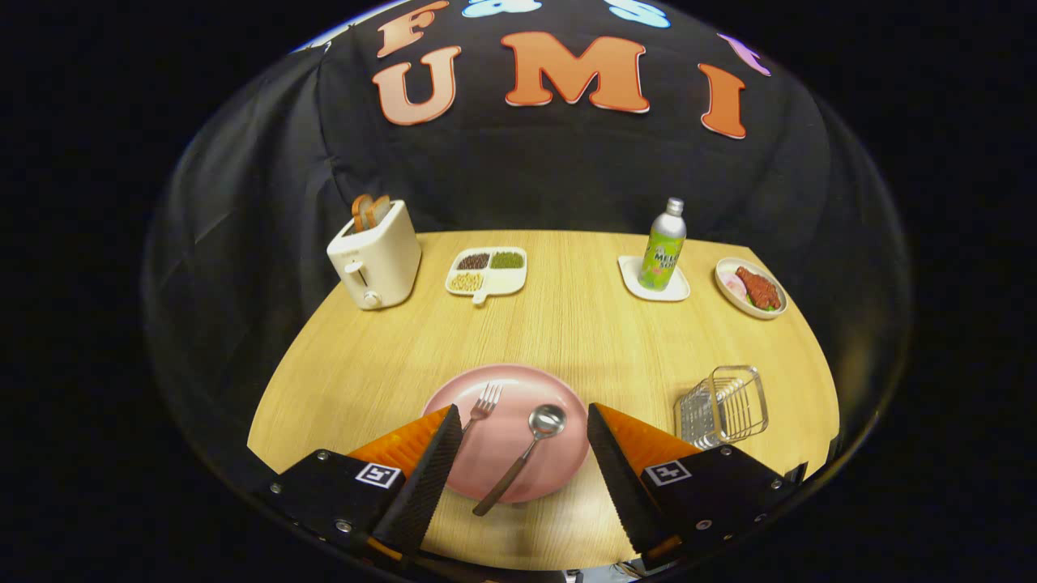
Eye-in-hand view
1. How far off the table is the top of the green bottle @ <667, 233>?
approximately 19.7 cm
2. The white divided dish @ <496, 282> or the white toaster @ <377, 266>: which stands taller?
the white toaster
